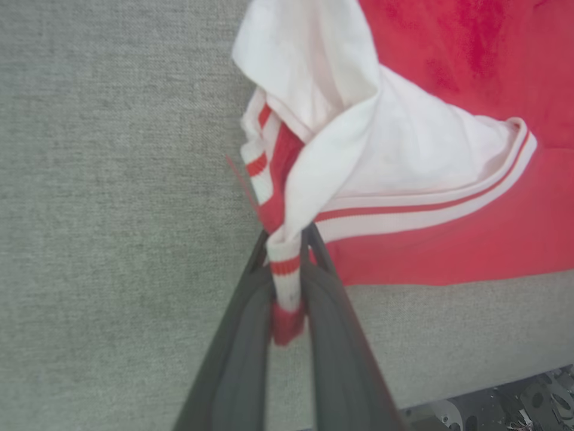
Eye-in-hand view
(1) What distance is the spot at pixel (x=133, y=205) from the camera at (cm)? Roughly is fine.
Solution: 12
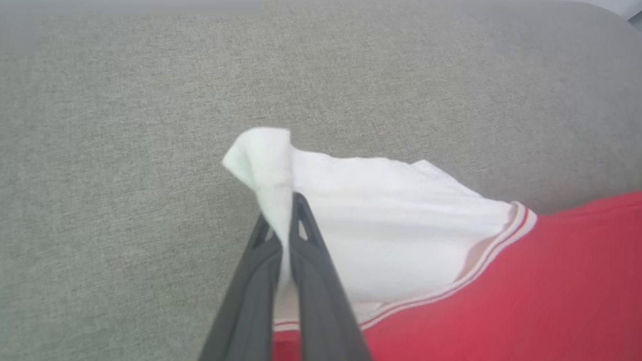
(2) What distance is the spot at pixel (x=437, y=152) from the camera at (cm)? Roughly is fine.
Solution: 25
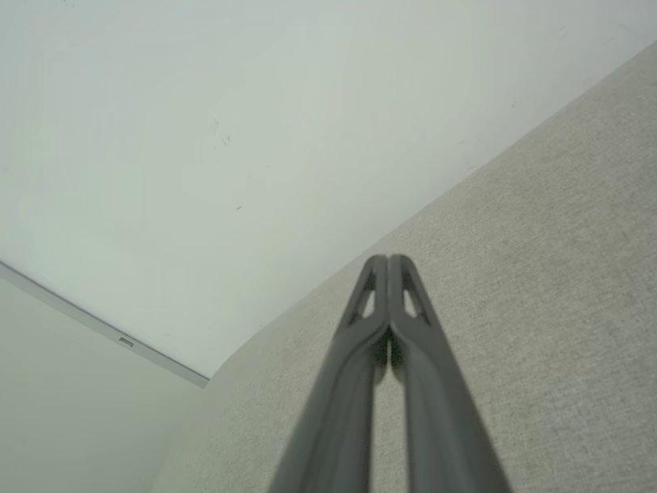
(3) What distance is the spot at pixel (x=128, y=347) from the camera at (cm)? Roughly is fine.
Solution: 118
